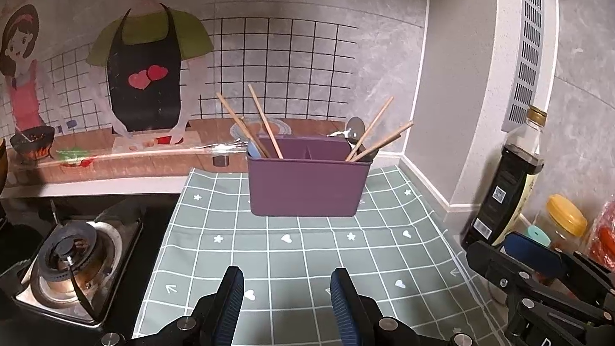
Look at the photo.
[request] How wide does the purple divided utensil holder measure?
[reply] That'd be about 0.179 m.
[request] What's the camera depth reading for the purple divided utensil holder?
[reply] Close to 0.384 m.
